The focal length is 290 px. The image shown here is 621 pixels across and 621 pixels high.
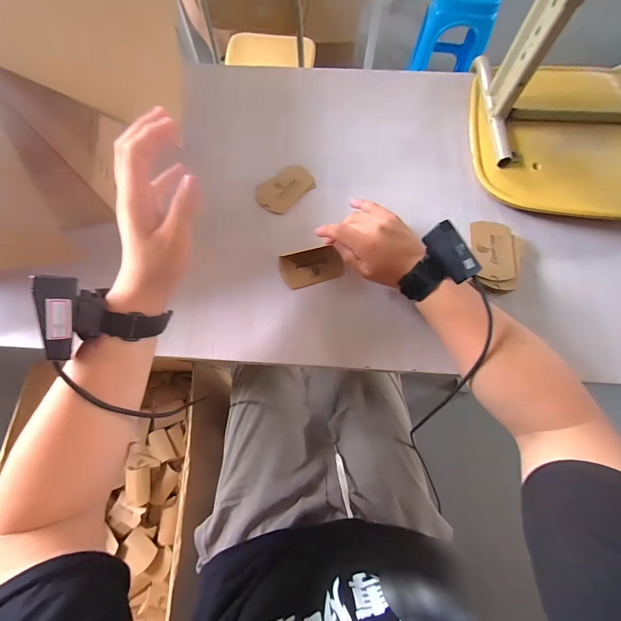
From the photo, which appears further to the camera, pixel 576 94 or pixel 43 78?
pixel 576 94

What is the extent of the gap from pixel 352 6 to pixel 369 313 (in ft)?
6.757

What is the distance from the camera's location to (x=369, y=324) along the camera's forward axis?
40.6cm

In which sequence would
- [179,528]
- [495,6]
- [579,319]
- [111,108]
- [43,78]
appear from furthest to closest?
[495,6] > [179,528] > [579,319] > [111,108] > [43,78]

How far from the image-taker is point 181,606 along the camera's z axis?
0.509 m

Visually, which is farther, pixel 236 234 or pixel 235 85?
pixel 235 85

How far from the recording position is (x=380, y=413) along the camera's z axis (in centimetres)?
57.0

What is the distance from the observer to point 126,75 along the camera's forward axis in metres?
0.365

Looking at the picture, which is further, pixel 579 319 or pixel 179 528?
pixel 179 528

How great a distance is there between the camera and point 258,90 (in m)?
0.569

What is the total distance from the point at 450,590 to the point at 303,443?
11.35 inches

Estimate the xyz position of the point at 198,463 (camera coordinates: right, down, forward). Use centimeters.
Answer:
(-23.4, 31.9, 60.7)

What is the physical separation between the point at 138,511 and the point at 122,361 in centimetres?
63.6

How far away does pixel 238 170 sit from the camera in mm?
511

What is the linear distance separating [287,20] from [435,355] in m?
1.066

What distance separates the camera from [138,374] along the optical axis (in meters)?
0.304

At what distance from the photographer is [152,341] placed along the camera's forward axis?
12.35 inches

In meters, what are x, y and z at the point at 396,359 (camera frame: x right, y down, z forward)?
(0.116, 0.067, 0.395)

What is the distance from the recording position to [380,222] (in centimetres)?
36.6

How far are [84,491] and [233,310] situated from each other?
249mm

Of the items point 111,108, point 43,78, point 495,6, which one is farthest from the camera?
point 495,6

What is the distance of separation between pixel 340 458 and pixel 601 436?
379 mm

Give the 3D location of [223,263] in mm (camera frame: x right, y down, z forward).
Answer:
(-136, -74, 455)
